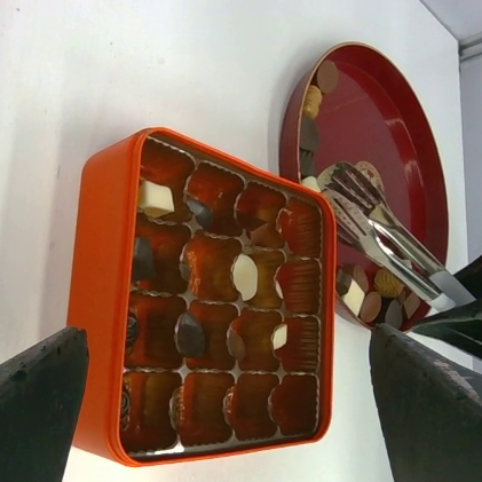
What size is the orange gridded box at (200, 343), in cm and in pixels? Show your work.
Real size: about 18.4 cm
Edge pixels: (196, 458), (207, 147)
Size in the image = sqrt((207 - 196)^2 + (458 - 147)^2) = 311 px
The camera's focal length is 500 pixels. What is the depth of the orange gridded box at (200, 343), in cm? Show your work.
Depth = focal length * real size / size in the image = 500 * 18.4 / 311 = 29.6 cm
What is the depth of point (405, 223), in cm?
59.2
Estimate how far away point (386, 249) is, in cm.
42.9
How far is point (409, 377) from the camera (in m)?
0.114
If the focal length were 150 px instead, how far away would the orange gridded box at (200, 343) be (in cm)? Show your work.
Depth = focal length * real size / size in the image = 150 * 18.4 / 311 = 8.9 cm
